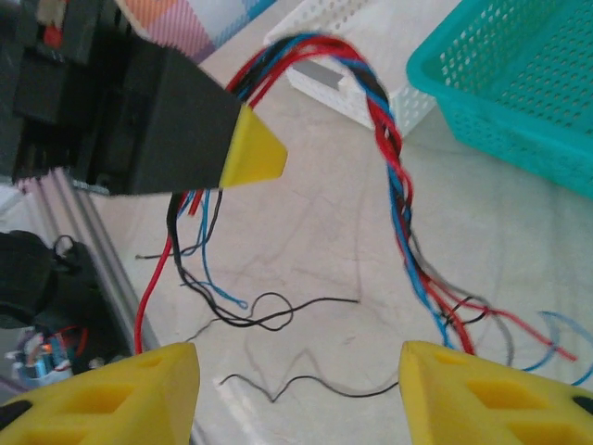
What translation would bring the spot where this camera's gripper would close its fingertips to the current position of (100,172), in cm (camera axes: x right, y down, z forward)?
(-7.7, -5.5, 4.9)

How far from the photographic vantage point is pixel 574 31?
1.306 feet

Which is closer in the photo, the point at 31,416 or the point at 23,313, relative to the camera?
the point at 31,416

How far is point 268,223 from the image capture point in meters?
0.426

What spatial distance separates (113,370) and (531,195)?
37.6 centimetres

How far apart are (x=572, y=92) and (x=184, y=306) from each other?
468 mm

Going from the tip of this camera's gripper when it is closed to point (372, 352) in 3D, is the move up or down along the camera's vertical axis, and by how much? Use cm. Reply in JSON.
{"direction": "down", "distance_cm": 8.0}

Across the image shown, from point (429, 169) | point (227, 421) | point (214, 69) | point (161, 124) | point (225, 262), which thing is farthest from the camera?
point (214, 69)

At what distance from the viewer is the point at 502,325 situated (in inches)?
11.83

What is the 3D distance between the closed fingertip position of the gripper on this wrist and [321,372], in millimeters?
261

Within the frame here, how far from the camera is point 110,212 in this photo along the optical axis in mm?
531

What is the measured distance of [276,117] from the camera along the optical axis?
19.75 inches

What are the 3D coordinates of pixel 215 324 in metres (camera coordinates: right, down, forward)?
(-0.082, 0.108, 0.391)

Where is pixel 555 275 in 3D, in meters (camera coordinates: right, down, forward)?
(0.222, 0.044, 0.303)

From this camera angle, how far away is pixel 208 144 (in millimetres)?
143

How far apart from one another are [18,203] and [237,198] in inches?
17.08

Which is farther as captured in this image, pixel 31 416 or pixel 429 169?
pixel 429 169

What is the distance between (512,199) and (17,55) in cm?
37.6

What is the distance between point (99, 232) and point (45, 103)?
460 millimetres

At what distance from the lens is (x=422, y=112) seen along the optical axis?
1.321 ft

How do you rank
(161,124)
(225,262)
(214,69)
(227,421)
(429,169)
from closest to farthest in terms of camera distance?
(161,124) < (227,421) < (429,169) < (225,262) < (214,69)

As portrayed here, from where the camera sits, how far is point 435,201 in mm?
369

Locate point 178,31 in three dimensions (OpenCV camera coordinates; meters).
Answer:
(-0.198, -0.334, 0.628)

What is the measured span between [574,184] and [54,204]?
68.5 centimetres

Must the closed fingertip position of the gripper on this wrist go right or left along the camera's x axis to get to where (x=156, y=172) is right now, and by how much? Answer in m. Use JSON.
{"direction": "left", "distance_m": 0.054}

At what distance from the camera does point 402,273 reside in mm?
348

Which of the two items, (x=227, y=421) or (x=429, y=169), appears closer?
(x=227, y=421)
